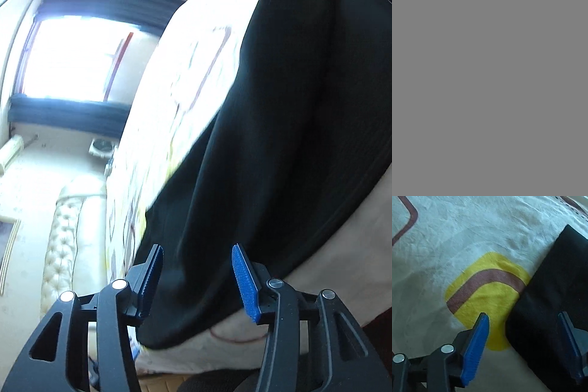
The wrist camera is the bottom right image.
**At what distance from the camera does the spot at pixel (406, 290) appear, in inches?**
It's roughly 6.1 inches from the lens.

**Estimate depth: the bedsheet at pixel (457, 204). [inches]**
7.4 inches from the camera.

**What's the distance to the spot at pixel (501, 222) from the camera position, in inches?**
About 7.6 inches.

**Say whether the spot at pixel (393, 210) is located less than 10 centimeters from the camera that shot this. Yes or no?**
No

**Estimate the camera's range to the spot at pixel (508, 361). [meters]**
It's roughly 0.141 meters from the lens.

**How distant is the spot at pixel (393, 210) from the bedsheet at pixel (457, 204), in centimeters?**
Roughly 8.1 centimeters.

